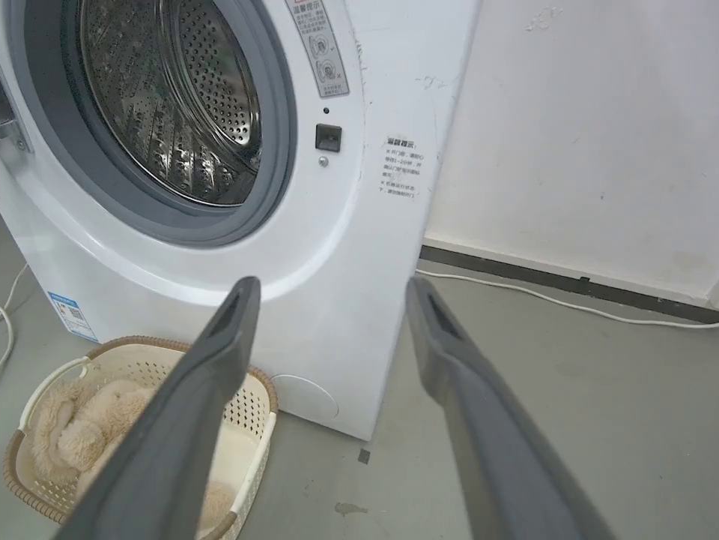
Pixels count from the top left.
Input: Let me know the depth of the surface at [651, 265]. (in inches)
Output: 33.2 in
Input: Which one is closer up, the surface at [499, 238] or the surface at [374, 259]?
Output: the surface at [374, 259]
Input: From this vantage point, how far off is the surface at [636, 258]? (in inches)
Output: 33.1 in
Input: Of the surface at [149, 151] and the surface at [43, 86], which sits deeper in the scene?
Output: the surface at [149, 151]
